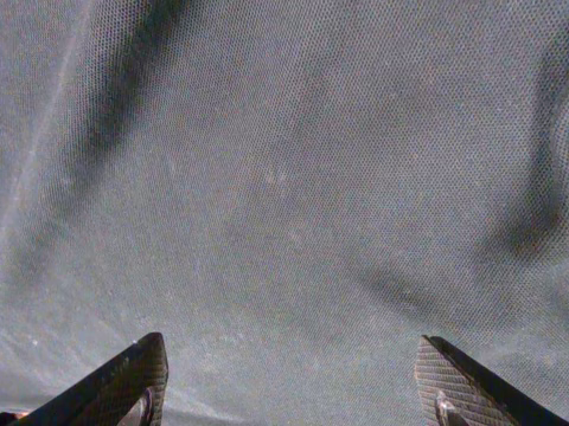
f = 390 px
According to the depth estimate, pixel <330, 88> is 115 millimetres from the camera.
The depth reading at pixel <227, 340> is 177 millimetres.
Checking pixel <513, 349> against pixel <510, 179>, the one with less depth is pixel <510, 179>.
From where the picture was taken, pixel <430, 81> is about 105 millimetres away.
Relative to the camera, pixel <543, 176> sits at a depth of 105 millimetres.
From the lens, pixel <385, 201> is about 124 millimetres away.
